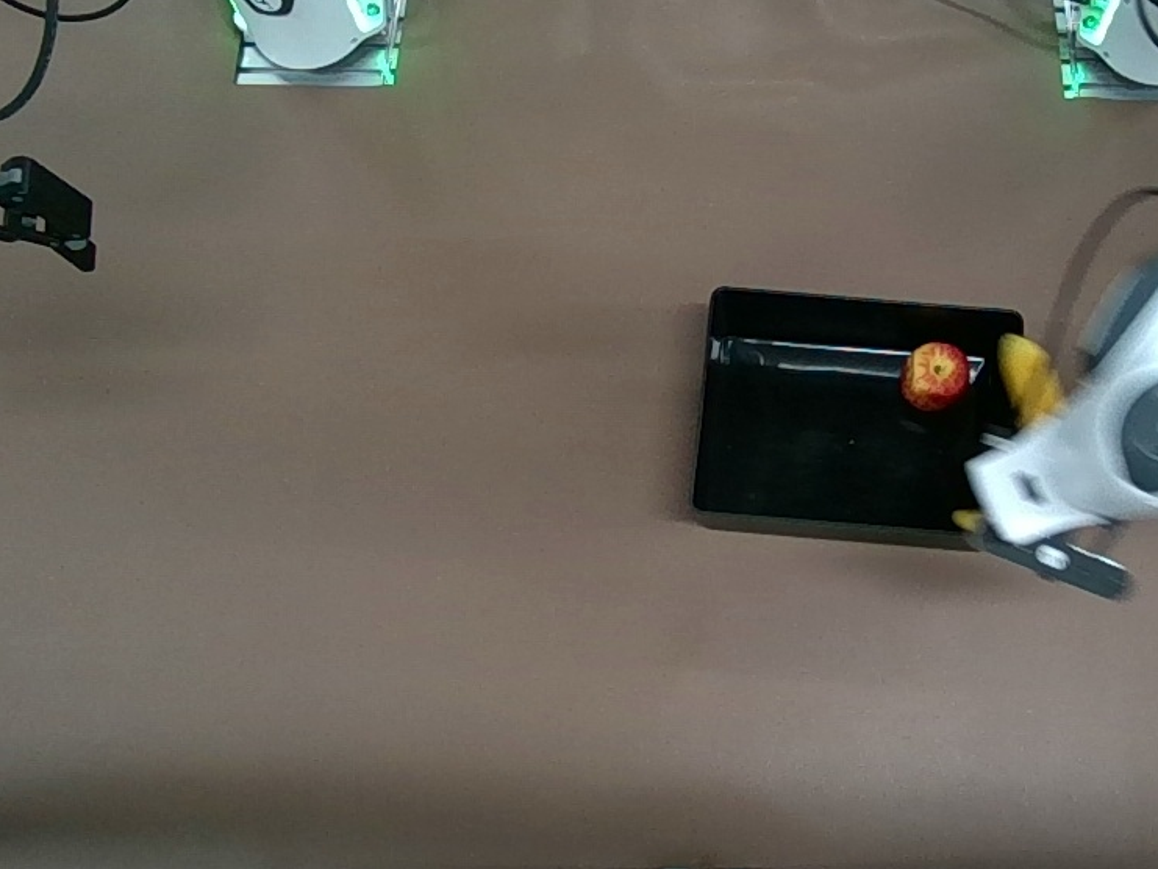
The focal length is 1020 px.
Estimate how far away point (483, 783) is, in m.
0.996
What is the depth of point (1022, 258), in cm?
118.3
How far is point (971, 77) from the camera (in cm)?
125.9
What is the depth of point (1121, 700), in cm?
101.9
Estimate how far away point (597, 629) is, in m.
1.044
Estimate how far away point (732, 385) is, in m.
1.123
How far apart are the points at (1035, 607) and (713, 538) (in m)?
0.340
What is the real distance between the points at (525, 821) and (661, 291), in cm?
58.0
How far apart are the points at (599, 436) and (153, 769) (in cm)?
54.5
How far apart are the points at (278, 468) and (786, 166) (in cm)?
66.9
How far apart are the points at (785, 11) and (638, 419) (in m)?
0.561
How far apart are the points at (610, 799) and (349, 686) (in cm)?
28.7
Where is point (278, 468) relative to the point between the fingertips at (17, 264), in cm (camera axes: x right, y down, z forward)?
0.8, 15.4, 39.6
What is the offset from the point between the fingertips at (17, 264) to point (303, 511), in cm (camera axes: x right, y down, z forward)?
4.1, 20.0, 38.1
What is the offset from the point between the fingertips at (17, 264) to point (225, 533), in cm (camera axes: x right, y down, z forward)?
-3.8, 22.3, 37.3
